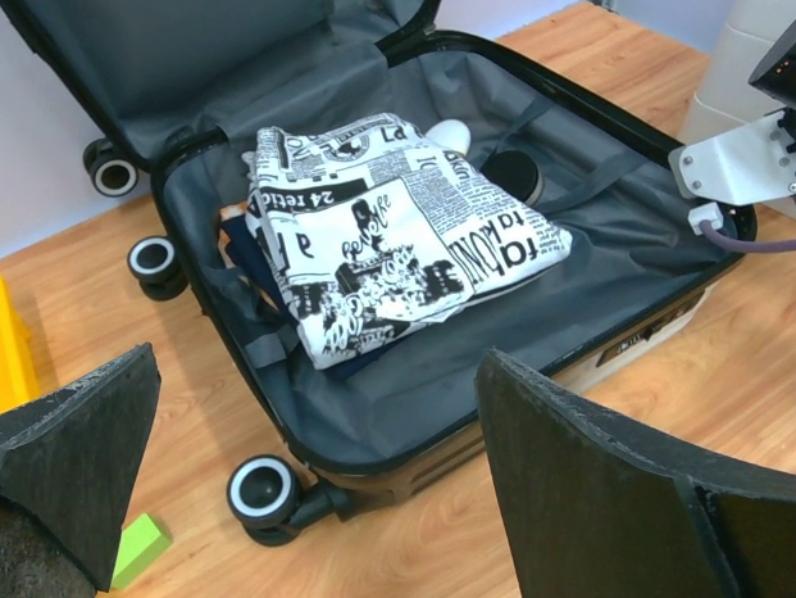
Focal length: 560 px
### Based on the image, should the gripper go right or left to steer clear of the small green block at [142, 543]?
Right.

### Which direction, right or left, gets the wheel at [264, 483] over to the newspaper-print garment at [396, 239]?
Right.

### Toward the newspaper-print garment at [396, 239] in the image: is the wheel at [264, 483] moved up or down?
Up.

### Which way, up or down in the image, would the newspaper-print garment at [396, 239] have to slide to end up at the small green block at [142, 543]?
Down.

